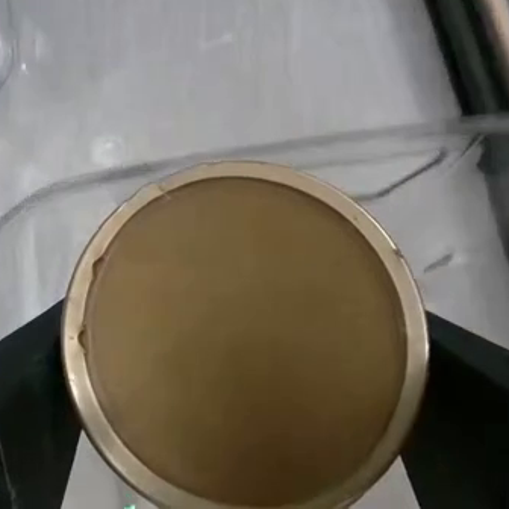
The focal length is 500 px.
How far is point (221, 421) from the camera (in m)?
0.079
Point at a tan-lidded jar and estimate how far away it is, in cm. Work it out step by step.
Location: (244, 341)
Endpoints: (62, 334), (426, 334)
Span in the image = 426 - 62 = 364 px
Actual span ≈ 5.8 cm
Distance = focal length × actual span / span in the image = 500 × 5.8 / 364 = 8.0 cm
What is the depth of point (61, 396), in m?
0.077
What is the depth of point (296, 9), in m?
0.263
